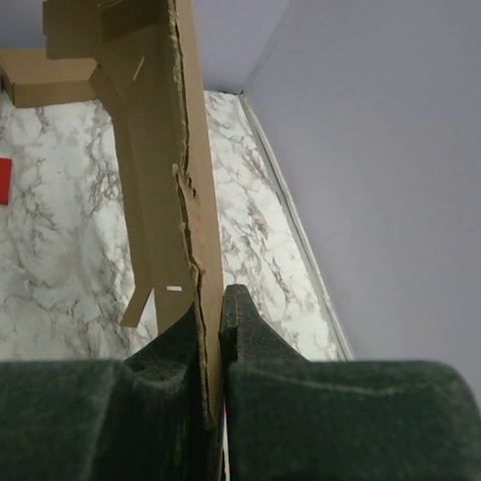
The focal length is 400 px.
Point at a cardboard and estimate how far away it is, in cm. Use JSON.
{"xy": [36, 80], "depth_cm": 72.1}
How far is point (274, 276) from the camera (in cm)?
79.9
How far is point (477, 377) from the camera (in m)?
0.58
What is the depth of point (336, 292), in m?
0.83
